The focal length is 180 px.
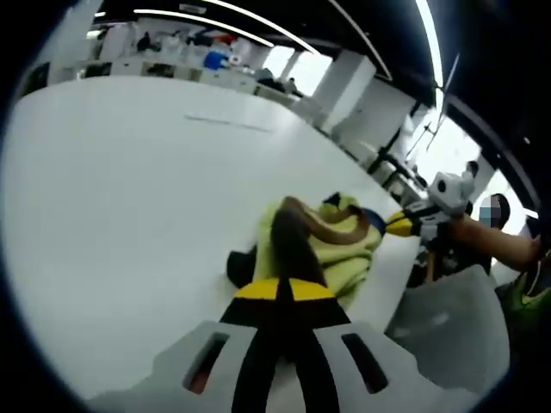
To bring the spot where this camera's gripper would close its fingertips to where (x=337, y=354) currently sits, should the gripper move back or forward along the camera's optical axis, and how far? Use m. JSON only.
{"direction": "back", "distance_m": 0.079}

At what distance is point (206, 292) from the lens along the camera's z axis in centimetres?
14.0

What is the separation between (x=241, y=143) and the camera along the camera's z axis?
0.400m

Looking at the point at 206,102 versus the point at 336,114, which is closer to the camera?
the point at 206,102

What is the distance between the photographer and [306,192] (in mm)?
356

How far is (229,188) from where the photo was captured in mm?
261

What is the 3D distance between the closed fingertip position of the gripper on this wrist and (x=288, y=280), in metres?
0.015

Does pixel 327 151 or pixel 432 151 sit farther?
pixel 432 151

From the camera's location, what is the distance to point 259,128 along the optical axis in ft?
1.756

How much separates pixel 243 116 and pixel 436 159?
14.240ft

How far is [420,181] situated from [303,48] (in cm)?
613.2

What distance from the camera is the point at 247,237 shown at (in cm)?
20.9

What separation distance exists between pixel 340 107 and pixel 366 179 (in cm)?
377.1

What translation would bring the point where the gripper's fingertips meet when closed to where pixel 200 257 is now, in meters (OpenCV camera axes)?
(-0.079, 0.004, 0.039)

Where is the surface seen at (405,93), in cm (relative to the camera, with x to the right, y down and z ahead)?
(312.9, -281.0, 323.4)

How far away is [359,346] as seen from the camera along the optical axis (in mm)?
49

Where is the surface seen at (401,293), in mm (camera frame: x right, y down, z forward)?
(220, 167, 253)

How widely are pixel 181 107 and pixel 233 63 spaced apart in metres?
5.246

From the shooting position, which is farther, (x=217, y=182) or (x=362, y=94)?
(x=362, y=94)

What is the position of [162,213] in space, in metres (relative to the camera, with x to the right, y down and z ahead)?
(-0.137, 0.012, 0.175)

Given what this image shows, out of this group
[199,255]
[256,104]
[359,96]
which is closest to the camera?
[199,255]

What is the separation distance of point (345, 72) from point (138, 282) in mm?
4601

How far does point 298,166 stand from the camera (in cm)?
44.1

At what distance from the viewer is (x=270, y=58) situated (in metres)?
4.962

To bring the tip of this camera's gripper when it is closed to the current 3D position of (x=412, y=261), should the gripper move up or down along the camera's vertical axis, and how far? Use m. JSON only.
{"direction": "down", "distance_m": 0.100}

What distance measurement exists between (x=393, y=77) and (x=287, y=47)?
3.603 m

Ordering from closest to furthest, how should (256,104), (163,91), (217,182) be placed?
(217,182) → (163,91) → (256,104)
